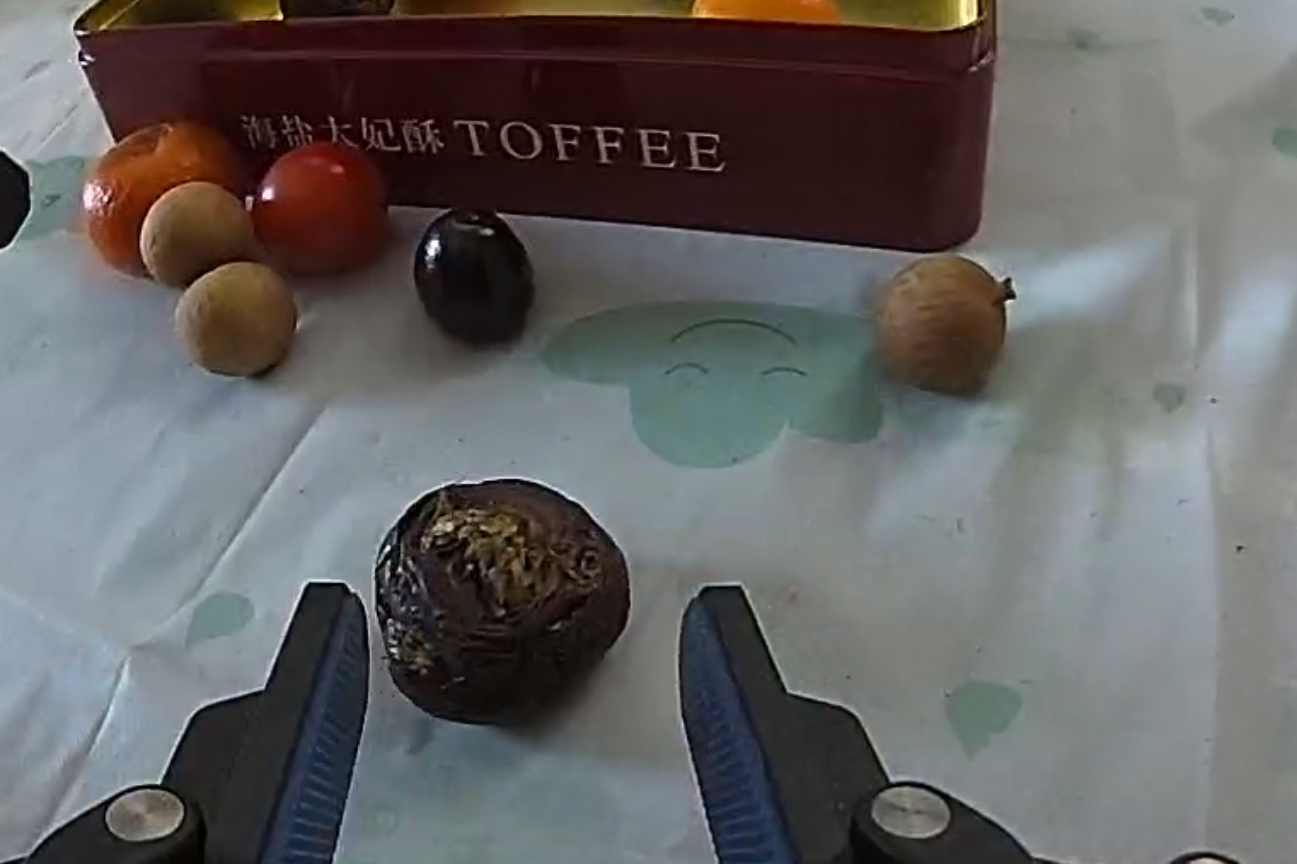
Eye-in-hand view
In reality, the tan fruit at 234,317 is 26 mm wide.
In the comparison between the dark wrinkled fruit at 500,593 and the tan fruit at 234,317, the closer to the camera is the dark wrinkled fruit.
